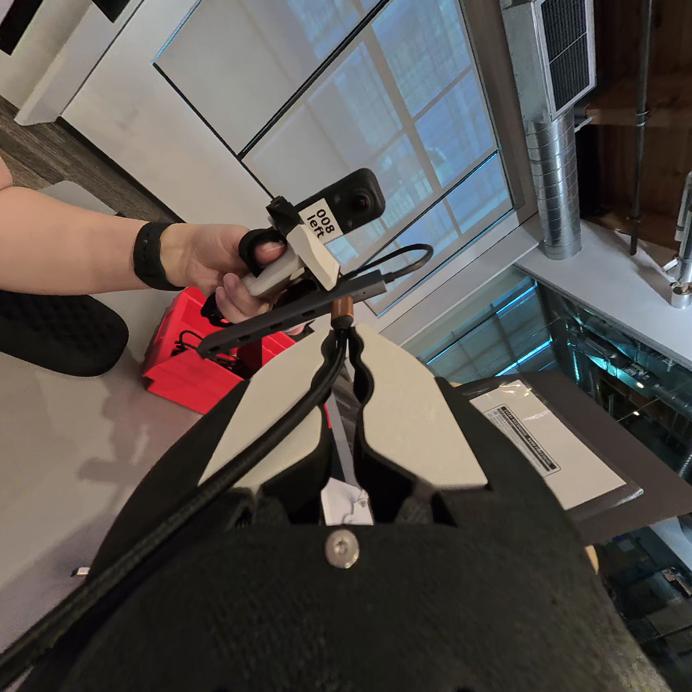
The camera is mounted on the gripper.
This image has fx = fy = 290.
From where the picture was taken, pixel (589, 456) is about 424 mm away.
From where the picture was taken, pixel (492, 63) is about 2450 mm away.
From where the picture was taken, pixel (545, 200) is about 2672 mm away.
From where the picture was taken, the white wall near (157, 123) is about 2129 mm away.
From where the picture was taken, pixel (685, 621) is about 3128 mm away.
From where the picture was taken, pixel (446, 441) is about 74 mm away.
